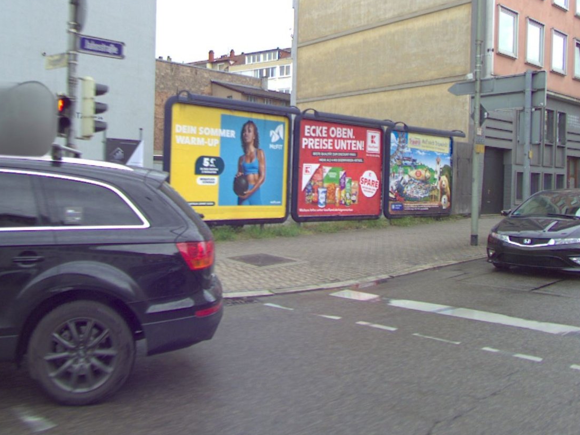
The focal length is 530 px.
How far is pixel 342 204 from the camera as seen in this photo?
1527 cm

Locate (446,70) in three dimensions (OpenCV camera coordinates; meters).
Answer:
(6.07, -5.56, 21.19)

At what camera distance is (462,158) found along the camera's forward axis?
19.6m

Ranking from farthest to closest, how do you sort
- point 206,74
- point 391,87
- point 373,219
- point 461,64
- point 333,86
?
point 206,74, point 333,86, point 391,87, point 461,64, point 373,219

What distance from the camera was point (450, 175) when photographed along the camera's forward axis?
62.2 feet

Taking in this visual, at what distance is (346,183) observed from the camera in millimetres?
15300

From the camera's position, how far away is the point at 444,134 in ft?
61.0

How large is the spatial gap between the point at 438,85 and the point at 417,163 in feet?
17.9

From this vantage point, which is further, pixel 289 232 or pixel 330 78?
pixel 330 78

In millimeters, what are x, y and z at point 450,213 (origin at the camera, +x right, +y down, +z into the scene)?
(5489, -165, 19064)

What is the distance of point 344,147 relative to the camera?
15.1 meters

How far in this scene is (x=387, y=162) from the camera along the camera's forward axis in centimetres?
1649

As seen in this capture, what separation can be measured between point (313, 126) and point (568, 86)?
1628 cm

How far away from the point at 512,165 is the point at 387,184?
28.0 feet

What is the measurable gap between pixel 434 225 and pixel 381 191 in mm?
2138

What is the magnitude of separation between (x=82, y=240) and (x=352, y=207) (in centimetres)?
1242

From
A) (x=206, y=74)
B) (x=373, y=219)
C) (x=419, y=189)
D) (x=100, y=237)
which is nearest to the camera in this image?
(x=100, y=237)

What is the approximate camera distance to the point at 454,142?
747 inches

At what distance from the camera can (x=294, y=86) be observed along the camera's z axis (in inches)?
1073

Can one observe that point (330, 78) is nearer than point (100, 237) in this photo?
No

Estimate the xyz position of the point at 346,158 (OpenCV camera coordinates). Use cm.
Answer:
(159, -163, 1522)

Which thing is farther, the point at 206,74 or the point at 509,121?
the point at 206,74

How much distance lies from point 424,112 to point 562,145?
25.2 ft
